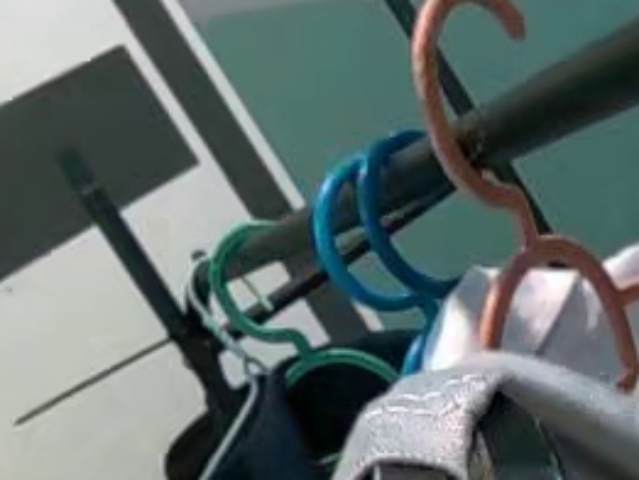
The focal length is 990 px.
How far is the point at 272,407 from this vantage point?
496 millimetres

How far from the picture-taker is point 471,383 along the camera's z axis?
97 millimetres

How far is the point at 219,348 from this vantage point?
0.70 metres

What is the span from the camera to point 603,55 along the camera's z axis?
20.0 cm

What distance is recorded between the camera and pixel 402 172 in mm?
251

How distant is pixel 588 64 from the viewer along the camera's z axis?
0.20m

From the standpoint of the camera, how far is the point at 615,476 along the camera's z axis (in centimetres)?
10.9

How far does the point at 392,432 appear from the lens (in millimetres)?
90
